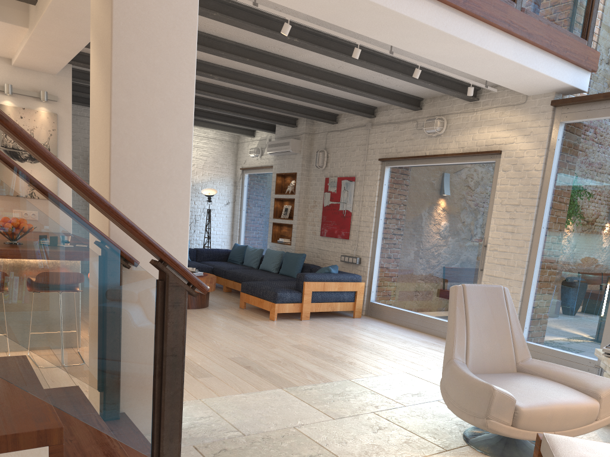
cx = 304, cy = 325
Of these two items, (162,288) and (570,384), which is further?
(570,384)

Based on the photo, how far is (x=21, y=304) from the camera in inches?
68.2

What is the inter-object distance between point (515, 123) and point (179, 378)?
5.23m

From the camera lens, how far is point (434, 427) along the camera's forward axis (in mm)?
3624

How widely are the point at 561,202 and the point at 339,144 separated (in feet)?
12.6

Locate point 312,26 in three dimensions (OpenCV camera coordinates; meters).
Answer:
(0.06, -2.39, 4.15)

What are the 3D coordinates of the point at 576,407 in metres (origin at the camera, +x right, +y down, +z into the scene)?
(1.60, 0.48, 3.06)

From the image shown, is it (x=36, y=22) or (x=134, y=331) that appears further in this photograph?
(x=36, y=22)

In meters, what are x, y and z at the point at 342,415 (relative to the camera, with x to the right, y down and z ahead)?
(0.27, 0.64, 3.71)

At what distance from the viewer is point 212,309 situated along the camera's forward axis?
24.0 feet

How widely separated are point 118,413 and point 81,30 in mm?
3865

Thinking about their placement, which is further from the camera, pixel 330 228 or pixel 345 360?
pixel 330 228

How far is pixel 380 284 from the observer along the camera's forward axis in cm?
775

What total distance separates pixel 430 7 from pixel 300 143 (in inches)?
199

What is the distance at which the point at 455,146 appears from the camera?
641 centimetres

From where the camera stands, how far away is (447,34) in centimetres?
408

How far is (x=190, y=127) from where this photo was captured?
2.88 metres

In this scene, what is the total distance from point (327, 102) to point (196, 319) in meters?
3.44

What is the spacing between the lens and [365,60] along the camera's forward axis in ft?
16.9

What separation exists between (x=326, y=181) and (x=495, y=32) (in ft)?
14.2

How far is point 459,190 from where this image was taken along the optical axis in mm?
6506

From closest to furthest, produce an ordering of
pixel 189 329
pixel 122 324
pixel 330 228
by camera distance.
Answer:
pixel 122 324
pixel 189 329
pixel 330 228

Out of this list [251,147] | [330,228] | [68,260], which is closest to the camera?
[68,260]
